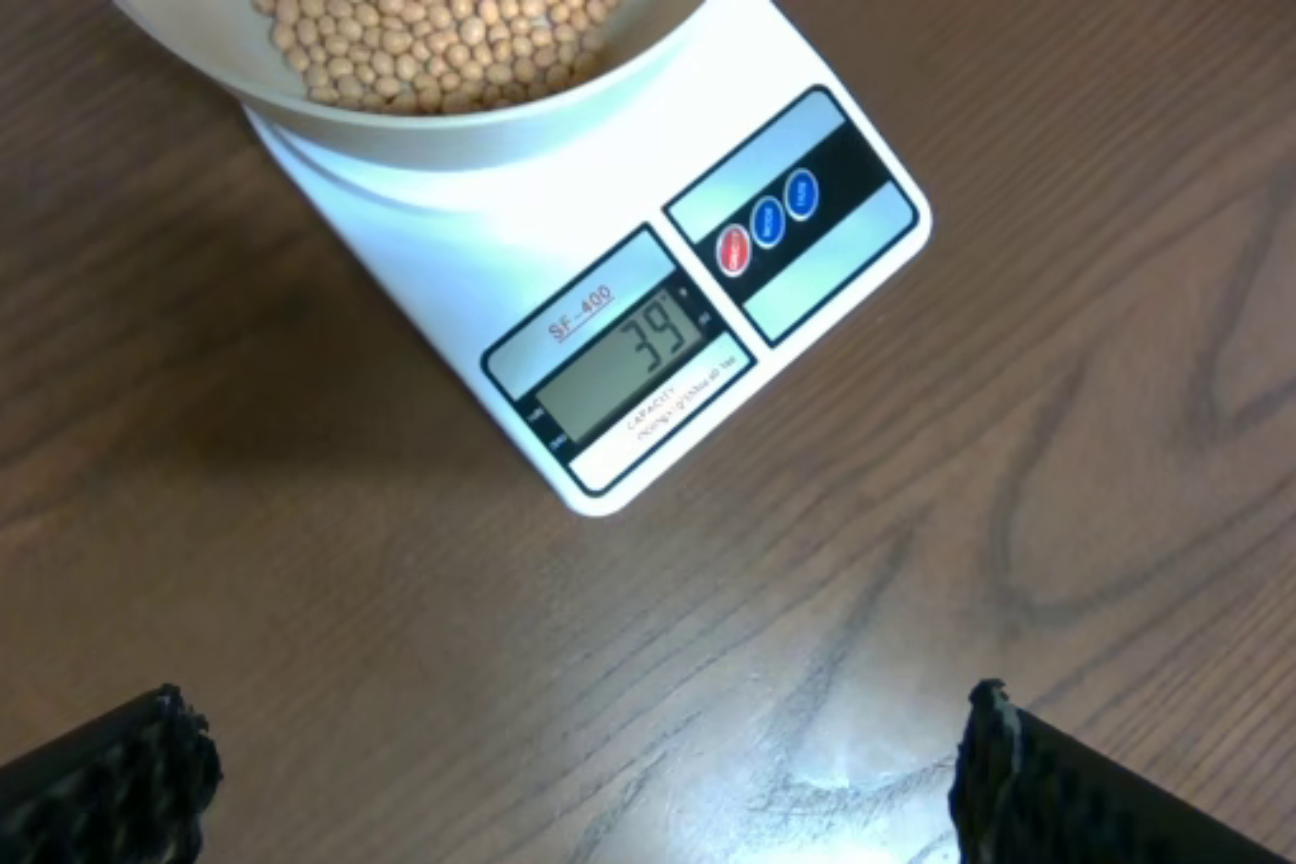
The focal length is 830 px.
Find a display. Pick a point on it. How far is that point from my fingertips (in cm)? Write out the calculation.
Where the fingertips would meet: at (583, 749), depth ≈ 9.5 cm
Display: at (639, 351), depth ≈ 25.2 cm
Forward = object depth − fingertip depth = 25.2 − 9.5 = 15.7 cm
Right of the fingertips ≈ 1.5 cm
Down from the fingertips ≈ -6.6 cm
Straight-line distance = √(forward² + right² + down²) = √(15.7² + 1.5² + (-6.6)²) = 17.1 cm
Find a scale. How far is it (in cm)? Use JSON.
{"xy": [621, 275], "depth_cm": 25.1}
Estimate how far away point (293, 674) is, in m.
0.25
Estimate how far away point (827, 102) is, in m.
0.26
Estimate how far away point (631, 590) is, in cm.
26.3
